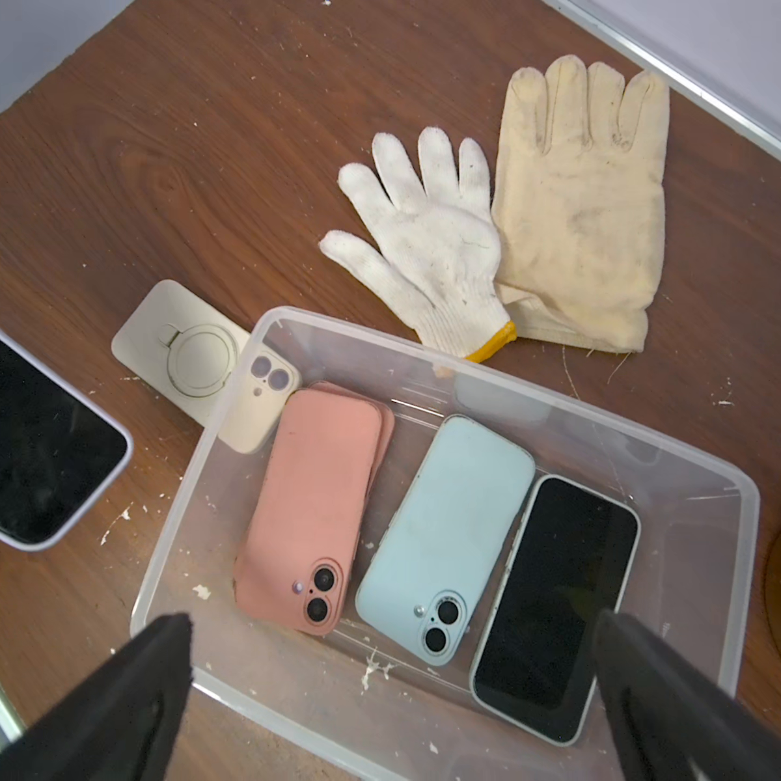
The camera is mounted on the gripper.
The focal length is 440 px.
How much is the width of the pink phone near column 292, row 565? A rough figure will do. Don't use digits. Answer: seventy-three millimetres
